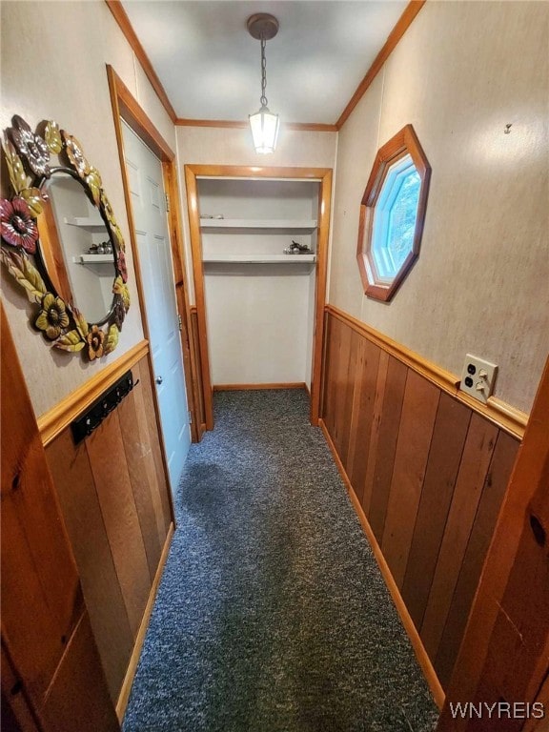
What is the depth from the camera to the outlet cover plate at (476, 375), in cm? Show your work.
Edges: (482, 359), (473, 398)
Real span across the view ≈ 11.4 cm
Span in the image = sqrt((482 - 473)^2 + (398 - 359)^2) = 40 px
Focal length ≈ 290 px
Depth = focal length * real span / span in the image = 290 * 11.4 / 40 = 82.7 cm
